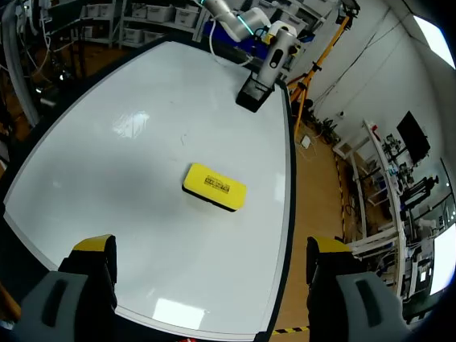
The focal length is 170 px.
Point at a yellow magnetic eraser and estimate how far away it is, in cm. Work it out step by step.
Pixel: (204, 183)
Edges: (186, 175), (244, 202)
Span in pixels = sqrt((244 - 186)^2 + (202 - 175)^2) = 64 px
Actual span: about 11.1 cm
Distance = focal length * actual span / span in pixels = 170 * 11.1 / 64 = 29.5 cm
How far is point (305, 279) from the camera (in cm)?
101.8
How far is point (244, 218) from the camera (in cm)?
30.3
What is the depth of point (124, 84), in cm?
38.8
